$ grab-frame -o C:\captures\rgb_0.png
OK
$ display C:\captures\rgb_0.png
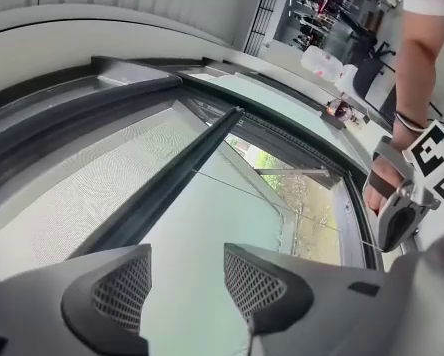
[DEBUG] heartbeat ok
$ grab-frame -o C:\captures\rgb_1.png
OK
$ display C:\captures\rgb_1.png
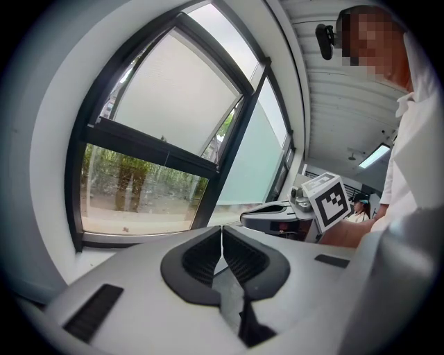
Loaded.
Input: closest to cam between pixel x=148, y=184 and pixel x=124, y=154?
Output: Pixel x=124, y=154 is closer.
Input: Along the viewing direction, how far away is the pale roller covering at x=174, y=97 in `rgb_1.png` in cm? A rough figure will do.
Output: 62 cm, roughly.
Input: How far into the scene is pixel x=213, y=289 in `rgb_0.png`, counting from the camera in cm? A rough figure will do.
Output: That's 35 cm.
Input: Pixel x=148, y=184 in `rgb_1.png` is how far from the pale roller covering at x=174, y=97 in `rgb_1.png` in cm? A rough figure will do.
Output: Roughly 69 cm.
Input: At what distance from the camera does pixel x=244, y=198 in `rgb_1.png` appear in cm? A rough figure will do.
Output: I'd say 153 cm.
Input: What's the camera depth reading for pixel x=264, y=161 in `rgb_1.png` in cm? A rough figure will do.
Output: 162 cm, roughly.
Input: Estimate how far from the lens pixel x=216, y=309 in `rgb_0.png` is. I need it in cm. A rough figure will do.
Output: The depth is 33 cm.
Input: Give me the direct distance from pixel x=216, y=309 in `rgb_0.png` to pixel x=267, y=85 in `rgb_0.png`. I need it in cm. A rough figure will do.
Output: Approximately 226 cm.
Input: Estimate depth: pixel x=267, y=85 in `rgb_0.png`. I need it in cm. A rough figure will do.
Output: I'd say 184 cm.
